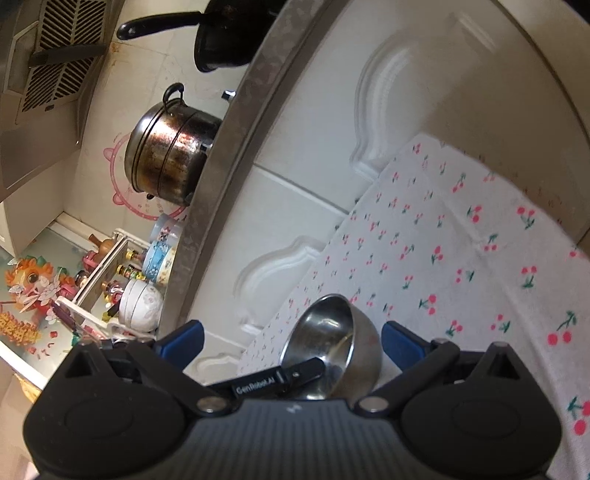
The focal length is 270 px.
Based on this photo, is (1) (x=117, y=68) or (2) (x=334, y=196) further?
(1) (x=117, y=68)

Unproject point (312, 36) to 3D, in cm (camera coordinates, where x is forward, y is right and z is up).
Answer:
(22.1, 2.1, 23.5)

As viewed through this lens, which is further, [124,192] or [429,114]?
[124,192]

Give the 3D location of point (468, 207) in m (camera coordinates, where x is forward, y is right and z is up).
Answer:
(0.160, 0.122, 0.035)

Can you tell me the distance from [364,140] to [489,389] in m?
0.308

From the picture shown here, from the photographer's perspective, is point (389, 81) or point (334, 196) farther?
point (334, 196)

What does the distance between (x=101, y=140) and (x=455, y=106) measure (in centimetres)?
107.8

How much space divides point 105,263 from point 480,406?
0.973 m

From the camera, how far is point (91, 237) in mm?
800

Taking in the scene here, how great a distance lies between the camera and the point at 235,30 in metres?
0.330

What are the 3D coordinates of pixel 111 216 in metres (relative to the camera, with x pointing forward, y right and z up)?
(0.983, -0.774, 0.175)

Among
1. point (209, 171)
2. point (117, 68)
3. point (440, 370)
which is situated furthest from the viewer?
point (117, 68)

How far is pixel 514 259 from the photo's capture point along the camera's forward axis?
11.0cm

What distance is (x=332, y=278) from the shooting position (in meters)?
0.328

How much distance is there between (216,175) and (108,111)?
0.791m

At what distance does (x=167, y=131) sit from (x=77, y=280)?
0.595m

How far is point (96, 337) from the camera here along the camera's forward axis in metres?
0.601

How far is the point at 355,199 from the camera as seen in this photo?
0.354 meters

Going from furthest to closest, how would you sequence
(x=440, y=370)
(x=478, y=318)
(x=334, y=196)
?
(x=334, y=196) > (x=478, y=318) > (x=440, y=370)

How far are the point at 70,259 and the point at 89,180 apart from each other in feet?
1.161

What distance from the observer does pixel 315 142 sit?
31.0 cm

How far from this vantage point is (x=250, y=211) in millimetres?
376

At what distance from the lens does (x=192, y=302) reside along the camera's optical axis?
0.509 m
